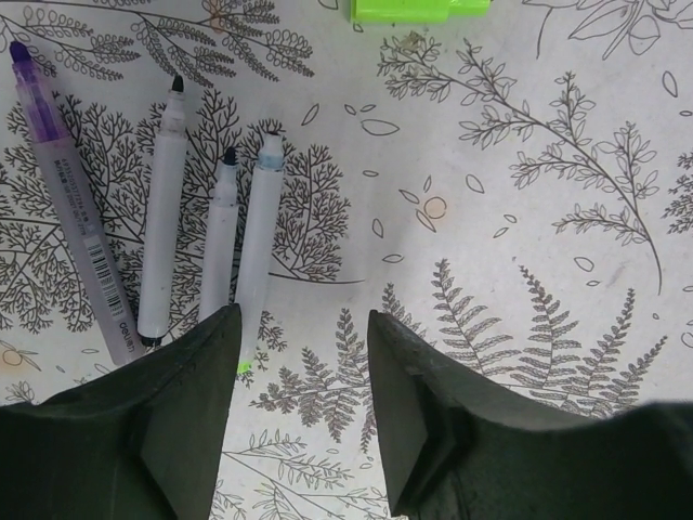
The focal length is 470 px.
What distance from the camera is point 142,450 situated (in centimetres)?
6.3

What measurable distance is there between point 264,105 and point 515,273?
10.1cm

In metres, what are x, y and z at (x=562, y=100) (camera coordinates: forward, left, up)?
(0.144, -0.064, 0.048)

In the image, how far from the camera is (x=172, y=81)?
12.4 centimetres

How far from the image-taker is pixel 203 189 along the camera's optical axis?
141 mm

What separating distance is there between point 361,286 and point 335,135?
0.051m

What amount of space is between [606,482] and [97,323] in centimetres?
14.8

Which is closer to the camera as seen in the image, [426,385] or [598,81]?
[426,385]

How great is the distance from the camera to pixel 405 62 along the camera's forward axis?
13.4 cm

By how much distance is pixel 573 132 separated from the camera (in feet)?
0.488

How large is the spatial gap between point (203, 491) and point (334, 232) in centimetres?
8.4

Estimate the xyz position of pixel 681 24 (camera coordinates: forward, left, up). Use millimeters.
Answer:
(140, -94, 67)

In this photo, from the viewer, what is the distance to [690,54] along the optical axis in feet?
0.472

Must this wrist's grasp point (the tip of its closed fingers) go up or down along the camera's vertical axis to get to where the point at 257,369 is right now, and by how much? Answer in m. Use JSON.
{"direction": "down", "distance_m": 0.020}

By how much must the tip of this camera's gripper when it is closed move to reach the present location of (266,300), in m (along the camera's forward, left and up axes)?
(0.011, 0.012, 0.006)

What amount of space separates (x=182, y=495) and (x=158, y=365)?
0.025m

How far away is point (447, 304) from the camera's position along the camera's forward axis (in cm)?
16.8

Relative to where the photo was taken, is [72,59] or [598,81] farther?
[598,81]

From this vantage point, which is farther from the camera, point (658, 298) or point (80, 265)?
point (658, 298)

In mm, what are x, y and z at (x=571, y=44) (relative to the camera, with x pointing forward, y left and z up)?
(138, -64, 61)

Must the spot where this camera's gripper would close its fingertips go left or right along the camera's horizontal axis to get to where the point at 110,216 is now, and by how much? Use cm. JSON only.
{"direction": "left", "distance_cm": 5.9}

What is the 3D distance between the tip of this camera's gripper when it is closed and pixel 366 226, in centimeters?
3.8

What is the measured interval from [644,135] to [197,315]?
6.12 inches

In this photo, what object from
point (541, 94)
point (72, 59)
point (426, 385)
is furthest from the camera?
point (541, 94)

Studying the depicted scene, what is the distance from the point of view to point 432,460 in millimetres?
75

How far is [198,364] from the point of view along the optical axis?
3.87 inches

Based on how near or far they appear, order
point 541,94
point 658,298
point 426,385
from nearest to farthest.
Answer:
1. point 426,385
2. point 541,94
3. point 658,298
